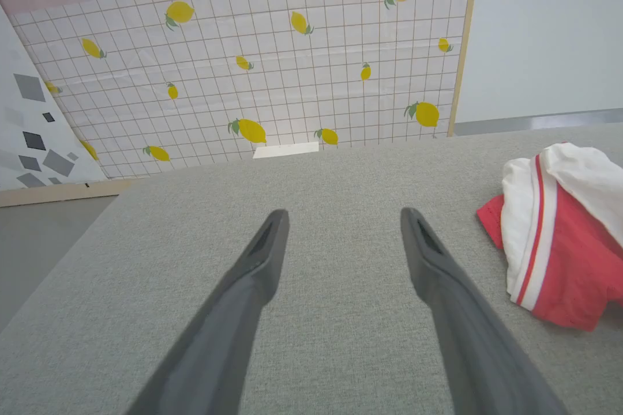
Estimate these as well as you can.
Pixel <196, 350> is 6.3 inches above the table.
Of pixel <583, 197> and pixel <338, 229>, pixel <338, 229> is lower.
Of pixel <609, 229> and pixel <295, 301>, pixel <295, 301> is lower.
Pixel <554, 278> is 0.7 inches above the table.
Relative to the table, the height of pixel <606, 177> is 2.5 inches.
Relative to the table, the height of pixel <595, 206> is 1.9 inches.
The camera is 8.5 inches above the table.
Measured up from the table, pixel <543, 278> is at 0.6 inches.
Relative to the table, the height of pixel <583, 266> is 1.3 inches.
